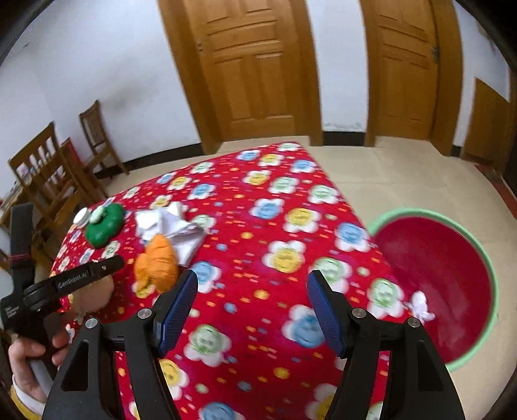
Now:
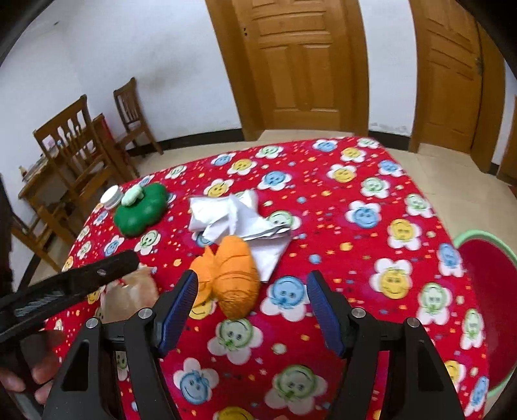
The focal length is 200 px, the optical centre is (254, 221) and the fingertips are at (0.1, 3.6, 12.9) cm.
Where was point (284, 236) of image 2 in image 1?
[197, 232]
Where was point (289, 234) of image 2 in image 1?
[201, 230]
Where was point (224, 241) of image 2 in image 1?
[152, 238]
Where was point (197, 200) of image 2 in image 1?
[140, 213]
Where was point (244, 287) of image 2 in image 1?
[165, 268]
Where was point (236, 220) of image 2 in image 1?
[160, 223]
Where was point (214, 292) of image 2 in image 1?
[149, 275]
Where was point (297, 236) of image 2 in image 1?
[210, 232]
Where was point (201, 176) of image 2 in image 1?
[149, 194]
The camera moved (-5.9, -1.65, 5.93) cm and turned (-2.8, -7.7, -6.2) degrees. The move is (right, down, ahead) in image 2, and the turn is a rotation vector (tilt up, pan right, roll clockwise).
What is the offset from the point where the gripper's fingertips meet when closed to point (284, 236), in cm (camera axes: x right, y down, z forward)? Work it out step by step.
Same point in image 1: (197, 232)
Lens distortion: small
With the camera's turn undone = (197, 232) rotated by (2.8, 7.7, 6.2) degrees = (225, 217)
Shift in x = 225 − 284 = -59 px
Pixels from centre = 225 − 254 = -29 px
Depth = (focal length × move right − pixels from centre × move ahead) ÷ shift = (200 × (-5.9) − (-29) × 5.93) ÷ (-59) = (-1180 − (-171.97)) ÷ (-59) = -1008.03 ÷ (-59) = 17.1 cm
Right of the camera = (x − centre x) × depth ÷ focal length = (284 − 254) × 17.1 ÷ 200 = 2.6 cm
Down from the camera = (y − centre y) × depth ÷ focal length = (236 − 221) × 17.1 ÷ 200 = 1.3 cm
Offset = (right, down, depth) − fingertips = (2.6, 1.3, 17.1) − (0.1, 3.6, 12.9) = (2.5, -2.3, 4.2) cm
Is that point where the fingertips would close? no
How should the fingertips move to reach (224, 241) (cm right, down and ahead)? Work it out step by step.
Same point in image 1: (152, 238)
Lens distortion: too large to triangulate
Depth by eye ≈ 14.3 cm
Right of the camera = (x − centre x) × depth ÷ focal length = (224 − 254) × 14.3 ÷ 200 = -2.1 cm
Down from the camera = (y − centre y) × depth ÷ focal length = (241 − 221) × 14.3 ÷ 200 = 1.4 cm
Offset = (right, down, depth) − fingertips = (-2.1, 1.4, 14.3) − (0.1, 3.6, 12.9) = (-2.2, -2.2, 1.4) cm
Is that point where the fingertips would close? no
